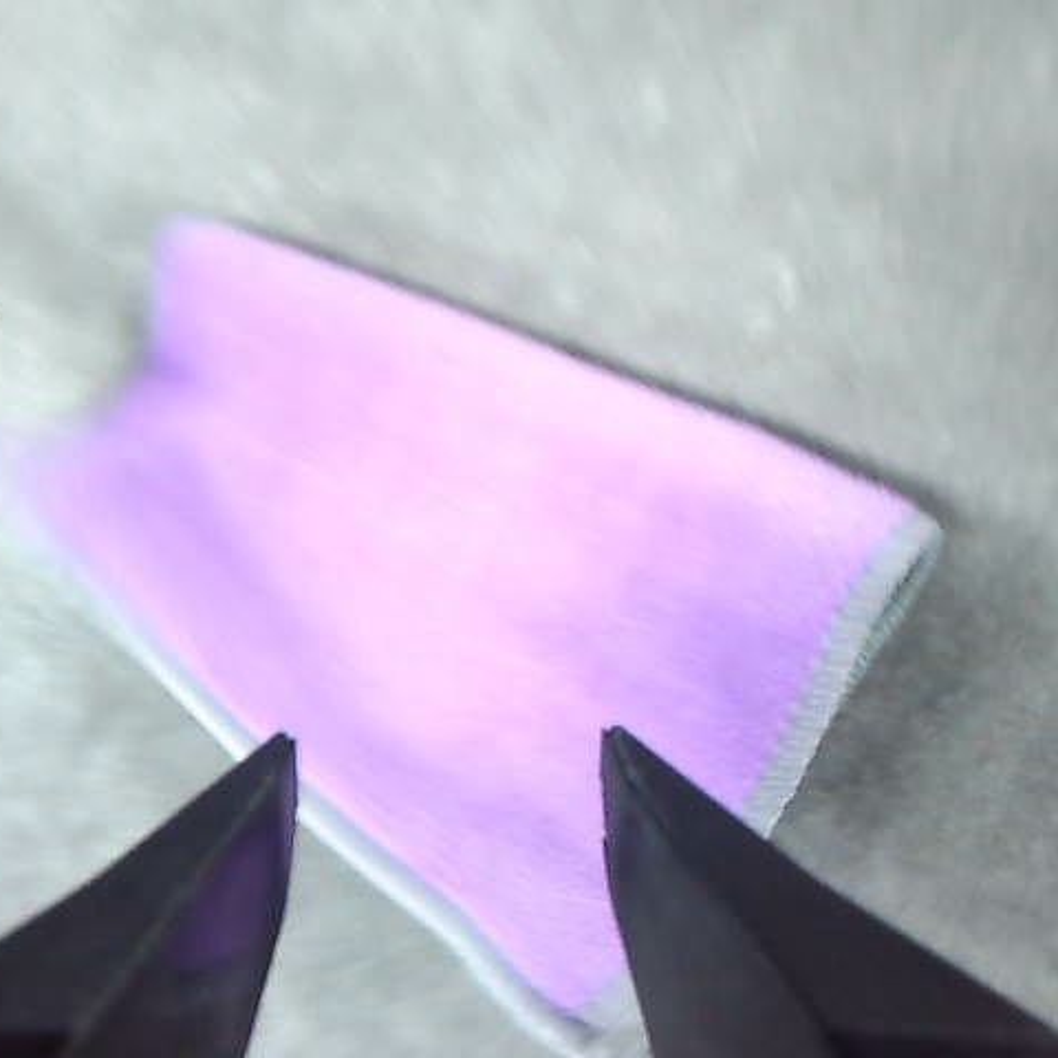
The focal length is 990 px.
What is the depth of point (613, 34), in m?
0.266
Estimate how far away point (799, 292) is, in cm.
22.0
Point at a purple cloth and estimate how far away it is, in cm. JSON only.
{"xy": [428, 545], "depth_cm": 24.9}
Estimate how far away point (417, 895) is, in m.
0.226
